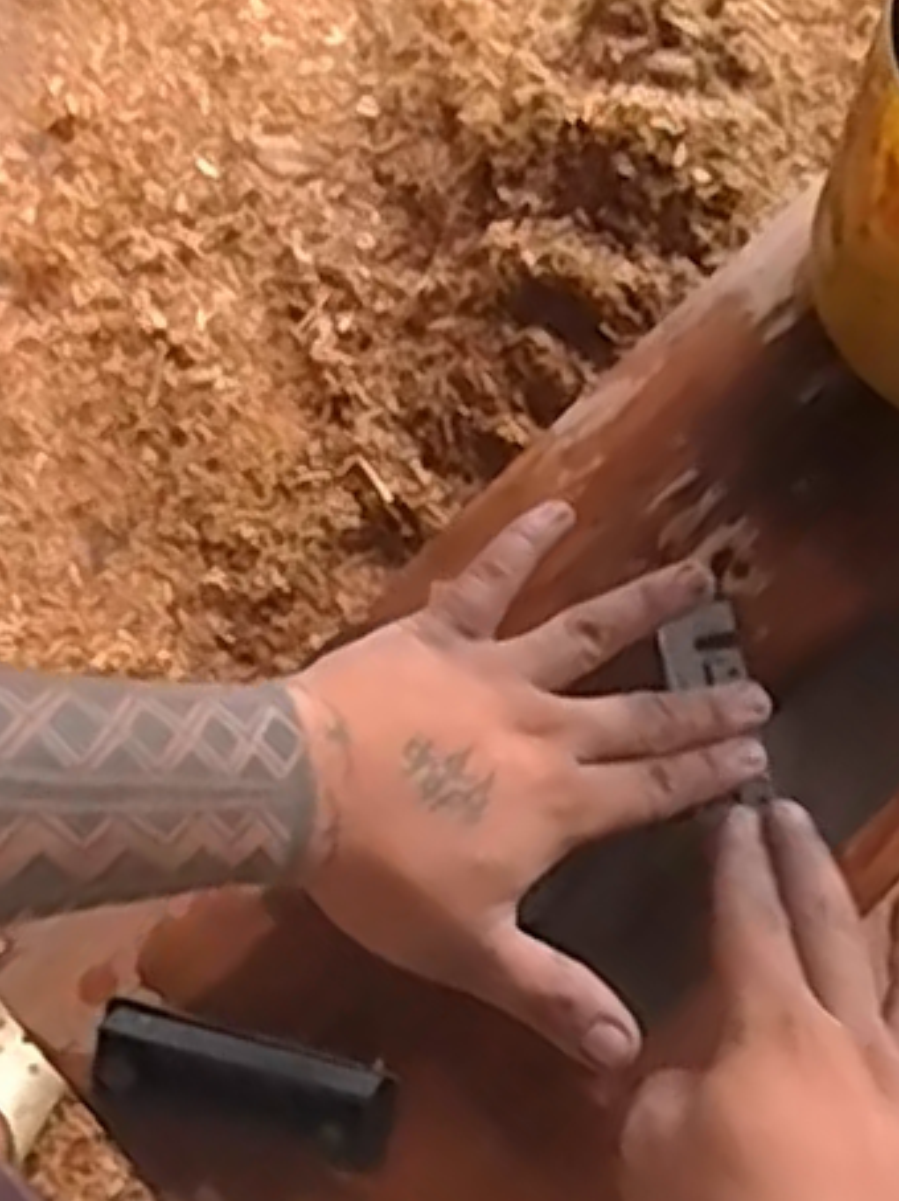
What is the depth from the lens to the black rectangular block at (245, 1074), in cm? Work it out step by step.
Edges: (94, 1043), (392, 1126)
True size parallel to the image plane ≈ 10.9 cm
Apparent size = √((392 − 94)² + (1126 − 1043)²) = 309 px
Focal length ≈ 1500 px
Depth = focal length × true size ÷ apparent size = 1500 × 10.9 ÷ 309 = 52.9 cm
